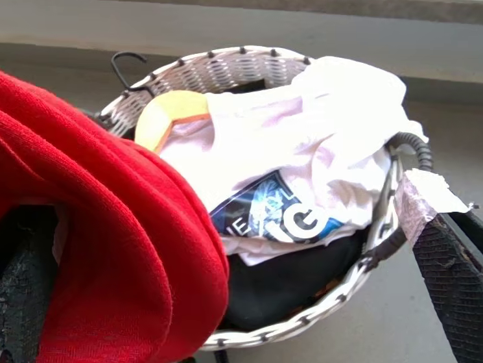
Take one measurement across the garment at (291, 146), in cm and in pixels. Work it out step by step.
Actual size ≈ 18.5 cm
Edge pixels: (273, 88), (323, 244)
Apparent size = √((323 − 273)² + (244 − 88)²) = 164 px
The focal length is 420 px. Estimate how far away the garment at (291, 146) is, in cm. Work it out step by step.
Distance = focal length × actual size ÷ apparent size = 420 × 18.5 ÷ 164 = 47.4 cm
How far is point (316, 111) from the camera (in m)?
0.463
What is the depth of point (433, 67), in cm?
73.6
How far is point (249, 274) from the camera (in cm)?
46.0
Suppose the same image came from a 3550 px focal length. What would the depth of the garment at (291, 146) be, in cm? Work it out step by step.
Distance = focal length × actual size ÷ apparent size = 3550 × 18.5 ÷ 164 = 400.5 cm
